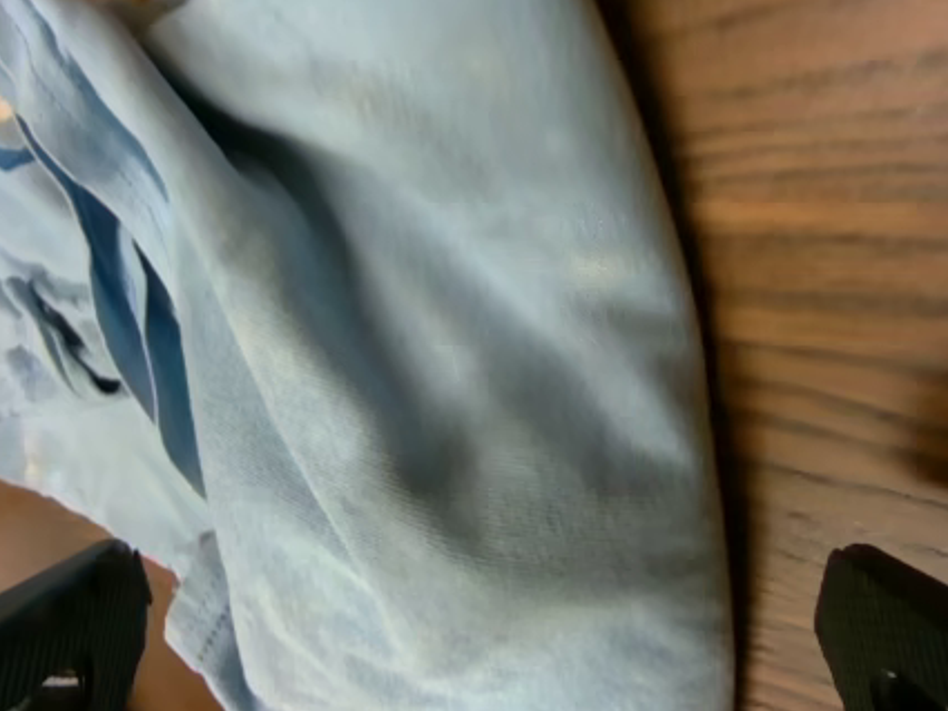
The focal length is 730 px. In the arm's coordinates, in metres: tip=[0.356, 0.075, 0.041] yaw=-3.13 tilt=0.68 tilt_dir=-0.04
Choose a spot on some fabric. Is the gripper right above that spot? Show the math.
Fabric: at (293, 228)
Where the gripper would land: (630, 451)
Offset right in the picture ~ -0.071 m
Offset up in the picture ~ 0.029 m
Picture right, in the arm's axes = (cos(yaw), sin(yaw)) = (cos(-3.13), sin(-3.13)) = (-1.000, -0.012)
Picture up, in the arm's axes = (-sin(yaw), cos(yaw)) = (0.012, -1.000)
Move = offset right * picture right + offset up * picture up = -0.071 * (-1.000, -0.012) + 0.029 * (0.012, -1.000) = (0.071, -0.028) m
New position = tip + move = (0.356, 0.075) + (0.071, -0.028) = (0.427, 0.047) m
Distance to move = sqrt(0.071**2 + (-0.028)**2) = 0.076 m
Lined up (within 0.02 m)? 0.076 >= 0.02, so no
